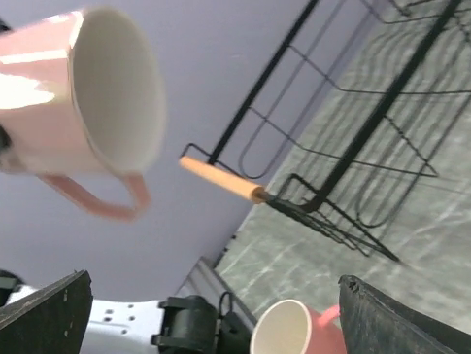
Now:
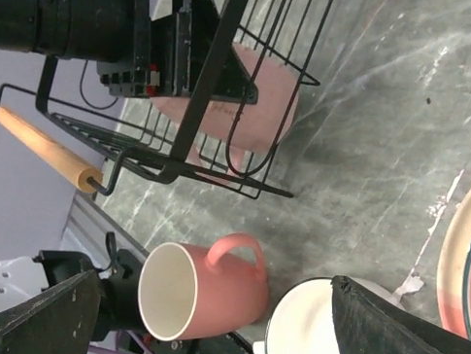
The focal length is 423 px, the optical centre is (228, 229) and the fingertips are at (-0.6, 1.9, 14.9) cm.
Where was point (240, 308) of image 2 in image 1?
out of view
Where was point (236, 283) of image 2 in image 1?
[338, 350]
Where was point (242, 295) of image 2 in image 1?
out of view
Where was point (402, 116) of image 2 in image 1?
out of view
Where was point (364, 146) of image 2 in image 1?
out of view
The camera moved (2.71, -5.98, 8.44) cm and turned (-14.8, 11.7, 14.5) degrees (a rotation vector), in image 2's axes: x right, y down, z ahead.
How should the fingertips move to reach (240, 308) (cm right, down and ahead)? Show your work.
Same point in image 1: out of view, so can't triangulate
Depth ≈ 37.0 cm
Right of the camera = (x − centre x) × depth ÷ focal length = (240 − 228) × 37.0 ÷ 423 = 1.0 cm
Down from the camera = (y − centre y) × depth ÷ focal length = (308 − 229) × 37.0 ÷ 423 = 6.9 cm
From the fingertips = (right, down, depth) − fingertips = (1.0, 6.9, 37.0) − (-0.6, 1.9, 14.9) = (1.6, 5.0, 22.1) cm
Between the fingers? no
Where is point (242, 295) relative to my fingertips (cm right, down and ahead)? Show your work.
Same point in image 1: out of view, so can't triangulate
Depth ≈ 36.8 cm
Right of the camera = (x − centre x) × depth ÷ focal length = (242 − 228) × 36.8 ÷ 423 = 1.2 cm
Down from the camera = (y − centre y) × depth ÷ focal length = (295 − 229) × 36.8 ÷ 423 = 5.7 cm
From the fingertips = (right, down, depth) − fingertips = (1.2, 5.7, 36.8) − (-0.6, 1.9, 14.9) = (1.8, 3.8, 21.9) cm
Between the fingers? no
